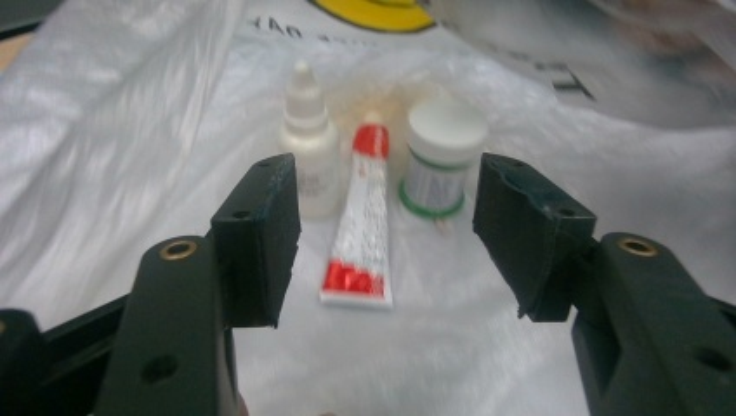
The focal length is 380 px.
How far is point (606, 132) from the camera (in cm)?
26.0
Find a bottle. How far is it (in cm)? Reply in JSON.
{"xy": [308, 137], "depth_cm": 18.3}
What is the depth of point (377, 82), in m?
0.29
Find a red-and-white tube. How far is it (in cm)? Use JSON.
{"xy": [356, 285], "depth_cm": 18.0}
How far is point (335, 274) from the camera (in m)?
0.18
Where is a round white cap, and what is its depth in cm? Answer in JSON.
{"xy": [448, 125], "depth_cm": 18.7}
